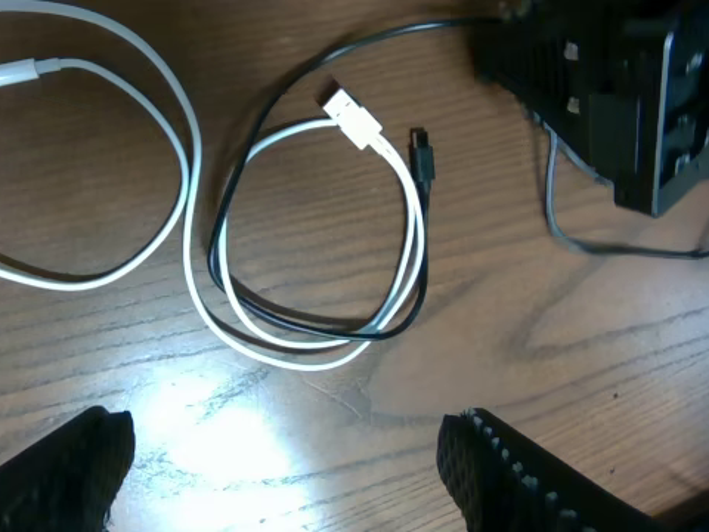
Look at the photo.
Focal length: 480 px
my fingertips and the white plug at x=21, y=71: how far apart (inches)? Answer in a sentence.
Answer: From the fingertips, the distance to the white plug at x=21, y=71 comes to 6.5 inches.
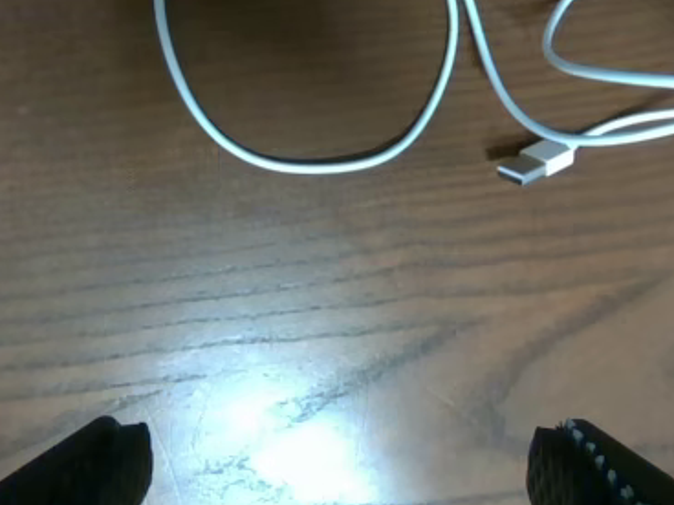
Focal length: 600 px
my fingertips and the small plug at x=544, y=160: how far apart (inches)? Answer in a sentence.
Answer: From the fingertips, the distance to the small plug at x=544, y=160 comes to 6.1 inches.
